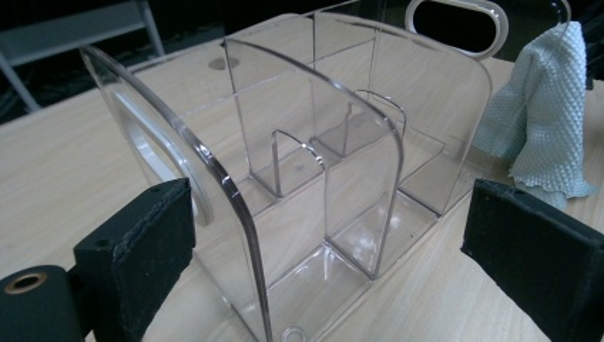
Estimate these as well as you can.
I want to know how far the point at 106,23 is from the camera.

Somewhere near 188.6 centimetres.

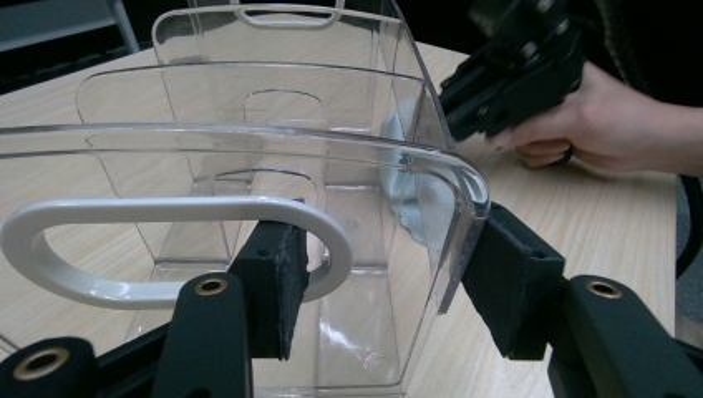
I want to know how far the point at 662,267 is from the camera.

Somewhere near 23.5 centimetres.

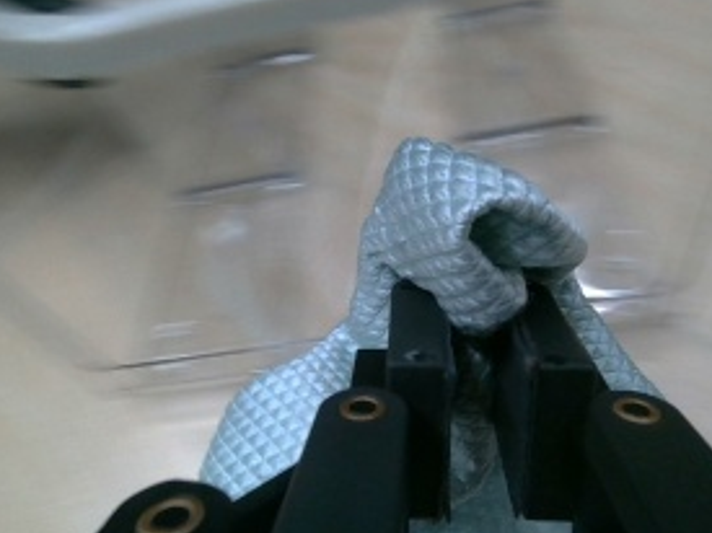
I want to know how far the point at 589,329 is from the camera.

Somewhere near 9.4 centimetres.

